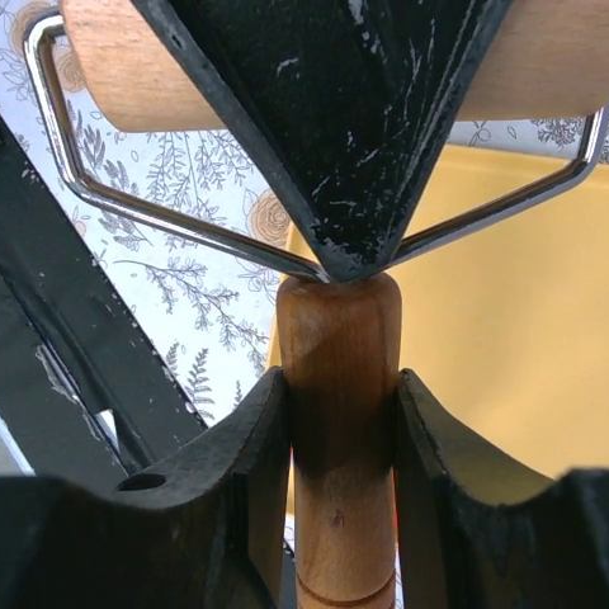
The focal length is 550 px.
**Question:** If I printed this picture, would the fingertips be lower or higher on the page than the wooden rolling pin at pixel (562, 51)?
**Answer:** lower

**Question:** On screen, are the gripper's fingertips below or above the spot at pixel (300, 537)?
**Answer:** above

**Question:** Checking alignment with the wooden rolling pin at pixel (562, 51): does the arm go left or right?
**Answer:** right

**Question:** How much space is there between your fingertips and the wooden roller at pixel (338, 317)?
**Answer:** about 3.8 centimeters

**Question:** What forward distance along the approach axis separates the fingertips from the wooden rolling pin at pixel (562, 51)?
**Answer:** about 0.9 centimeters

